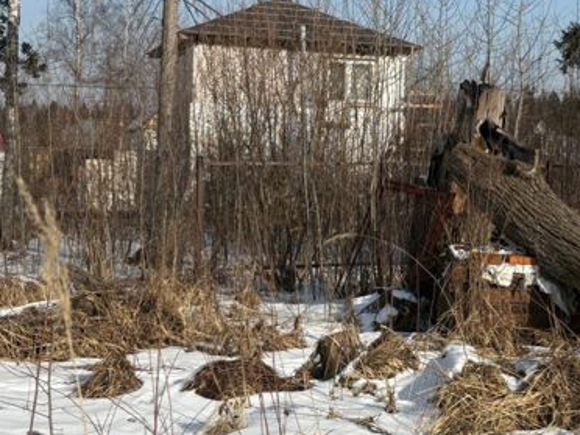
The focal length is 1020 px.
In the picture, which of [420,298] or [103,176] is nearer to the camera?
[420,298]

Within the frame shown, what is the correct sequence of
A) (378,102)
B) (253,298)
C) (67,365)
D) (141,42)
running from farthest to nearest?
(141,42)
(378,102)
(253,298)
(67,365)

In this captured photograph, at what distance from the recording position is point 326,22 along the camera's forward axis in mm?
9313

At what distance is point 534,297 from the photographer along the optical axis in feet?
21.5

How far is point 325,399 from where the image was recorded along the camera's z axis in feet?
16.8

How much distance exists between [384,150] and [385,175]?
0.24 m

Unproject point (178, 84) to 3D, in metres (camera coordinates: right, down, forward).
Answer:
(-1.11, -1.33, 10.29)

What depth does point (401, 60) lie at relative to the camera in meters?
9.78

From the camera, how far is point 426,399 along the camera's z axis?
499 cm

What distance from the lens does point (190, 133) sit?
9539mm

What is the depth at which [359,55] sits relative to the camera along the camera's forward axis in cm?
925

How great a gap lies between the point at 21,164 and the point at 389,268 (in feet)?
14.8

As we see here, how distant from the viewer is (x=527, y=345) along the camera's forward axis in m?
6.23

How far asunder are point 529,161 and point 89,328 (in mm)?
3120

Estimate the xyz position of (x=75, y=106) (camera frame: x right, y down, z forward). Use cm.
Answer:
(-211, -110, 1024)

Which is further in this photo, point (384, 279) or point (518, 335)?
point (384, 279)

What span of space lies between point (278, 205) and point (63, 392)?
3.92 meters

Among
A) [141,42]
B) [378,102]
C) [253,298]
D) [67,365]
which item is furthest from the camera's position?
[141,42]

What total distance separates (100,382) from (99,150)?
4.46 metres

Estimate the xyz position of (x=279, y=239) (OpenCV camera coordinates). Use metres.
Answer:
(-0.08, 0.19, 9.12)

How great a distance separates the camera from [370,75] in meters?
9.23

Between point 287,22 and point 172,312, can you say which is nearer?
point 172,312

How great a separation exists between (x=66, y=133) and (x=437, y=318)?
15.4 ft
